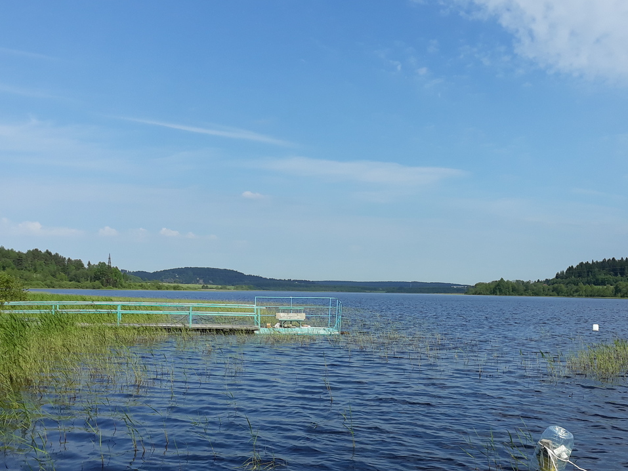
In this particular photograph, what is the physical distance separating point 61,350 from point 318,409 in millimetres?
12107

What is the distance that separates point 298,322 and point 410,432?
24.4m

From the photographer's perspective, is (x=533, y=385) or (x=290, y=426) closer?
(x=290, y=426)

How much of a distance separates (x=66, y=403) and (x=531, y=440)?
452 inches

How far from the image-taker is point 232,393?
55.1ft

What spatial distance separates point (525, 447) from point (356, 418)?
437cm

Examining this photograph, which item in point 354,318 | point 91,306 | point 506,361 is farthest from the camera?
point 354,318

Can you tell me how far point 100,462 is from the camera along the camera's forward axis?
10.2 meters

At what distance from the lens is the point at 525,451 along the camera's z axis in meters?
11.1

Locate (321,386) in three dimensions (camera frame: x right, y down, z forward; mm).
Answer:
(269, 5133, 18534)

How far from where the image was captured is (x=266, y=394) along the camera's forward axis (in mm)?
16816

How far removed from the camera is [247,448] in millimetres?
11280

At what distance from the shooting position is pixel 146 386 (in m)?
17.3

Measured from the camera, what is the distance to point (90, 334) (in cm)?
2606

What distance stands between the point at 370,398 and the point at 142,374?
7.77m

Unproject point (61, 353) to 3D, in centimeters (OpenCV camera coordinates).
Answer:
(-948, 459, 2178)

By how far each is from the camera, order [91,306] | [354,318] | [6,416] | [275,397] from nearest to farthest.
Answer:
1. [6,416]
2. [275,397]
3. [91,306]
4. [354,318]

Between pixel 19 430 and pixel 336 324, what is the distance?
2950 cm

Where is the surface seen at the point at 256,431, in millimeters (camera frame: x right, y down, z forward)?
(-1308, 4541, 12673)

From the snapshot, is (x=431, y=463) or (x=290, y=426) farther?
(x=290, y=426)

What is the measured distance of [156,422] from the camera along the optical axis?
13217 millimetres

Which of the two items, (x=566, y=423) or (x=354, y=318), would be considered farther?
(x=354, y=318)

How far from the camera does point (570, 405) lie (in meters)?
15.6
